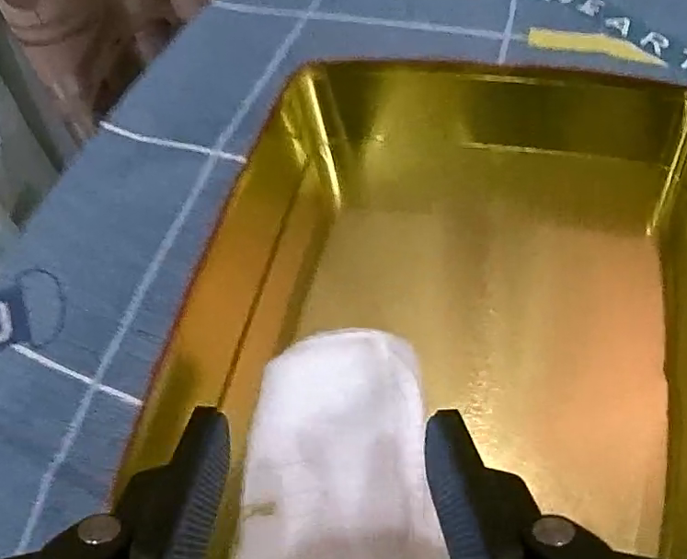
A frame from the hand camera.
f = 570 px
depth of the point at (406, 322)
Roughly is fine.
207 mm, roughly.
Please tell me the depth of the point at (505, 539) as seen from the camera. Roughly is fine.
That's 76 mm.
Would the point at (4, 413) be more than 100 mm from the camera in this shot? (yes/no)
Yes
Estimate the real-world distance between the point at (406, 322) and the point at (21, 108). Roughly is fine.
Approximately 600 mm.
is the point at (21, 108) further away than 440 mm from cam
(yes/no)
Yes
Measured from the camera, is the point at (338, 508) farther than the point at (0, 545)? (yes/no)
No
